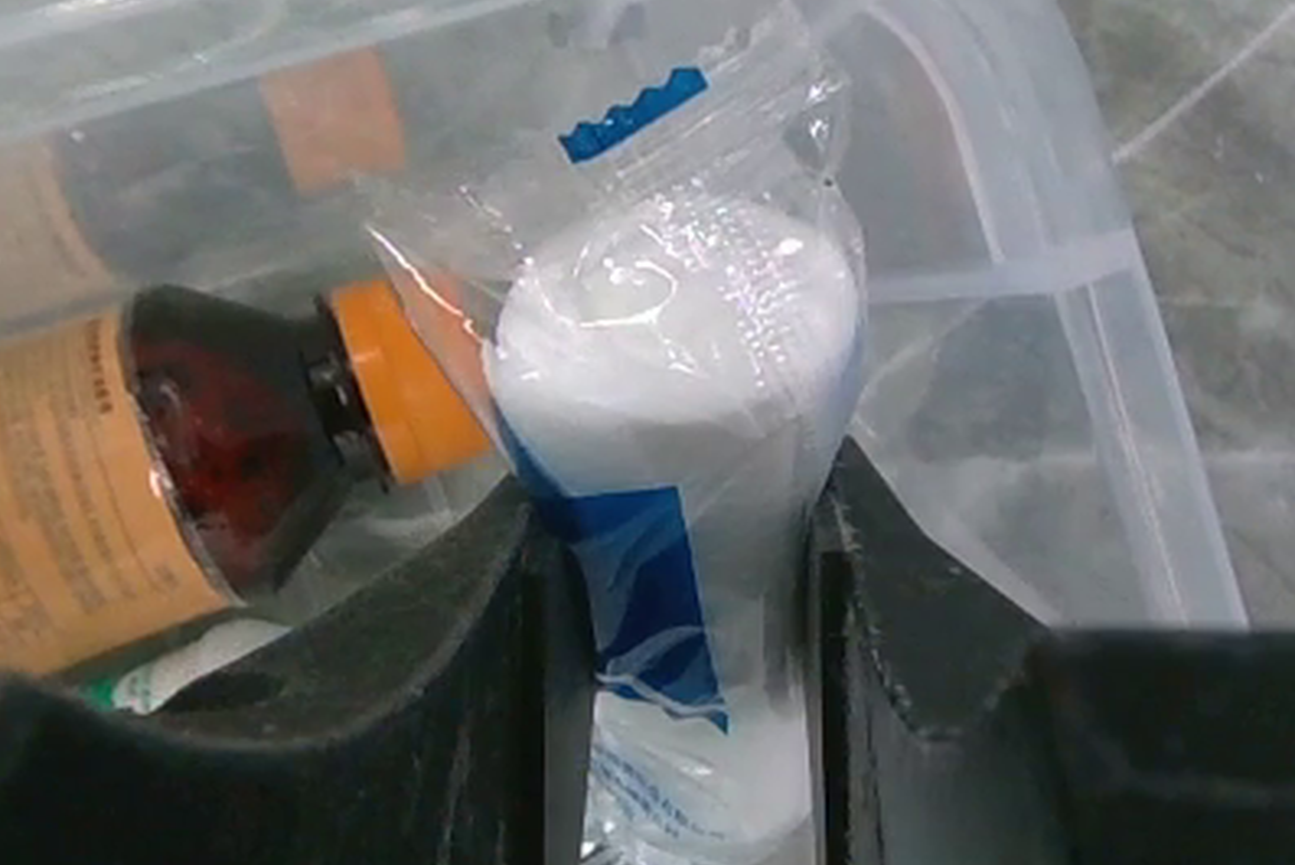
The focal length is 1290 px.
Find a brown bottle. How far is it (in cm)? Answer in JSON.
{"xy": [44, 501], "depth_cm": 15.0}
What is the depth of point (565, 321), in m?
0.110
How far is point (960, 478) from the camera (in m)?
0.226
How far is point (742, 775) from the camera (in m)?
0.156
